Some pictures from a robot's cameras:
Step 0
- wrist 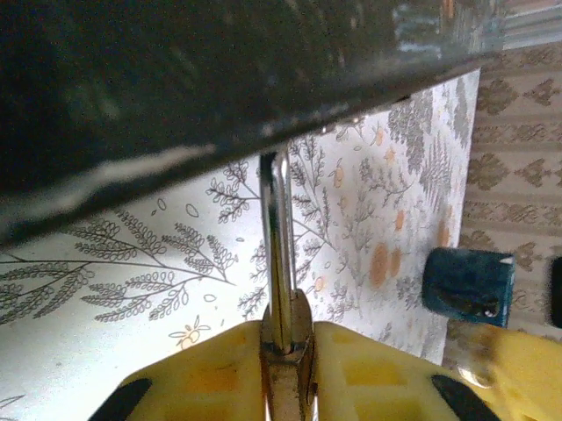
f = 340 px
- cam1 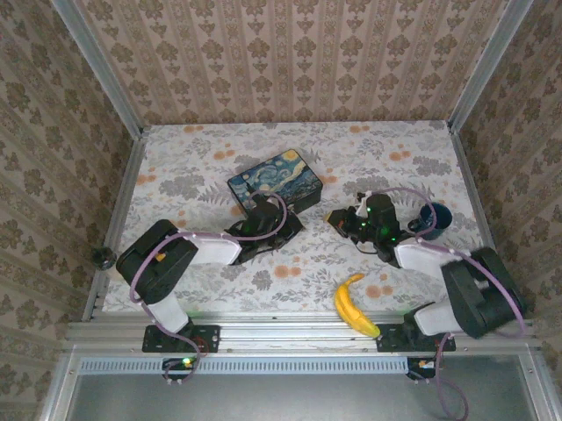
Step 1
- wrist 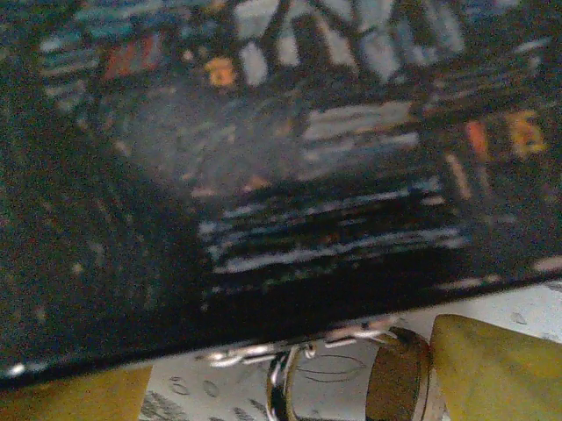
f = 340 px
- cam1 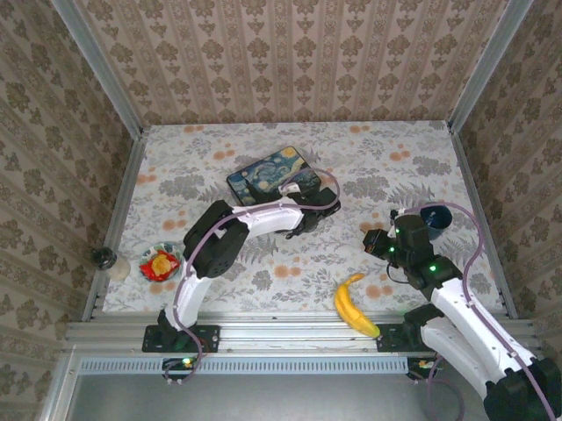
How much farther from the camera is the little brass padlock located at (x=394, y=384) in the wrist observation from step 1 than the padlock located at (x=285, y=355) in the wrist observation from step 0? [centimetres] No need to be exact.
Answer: 3
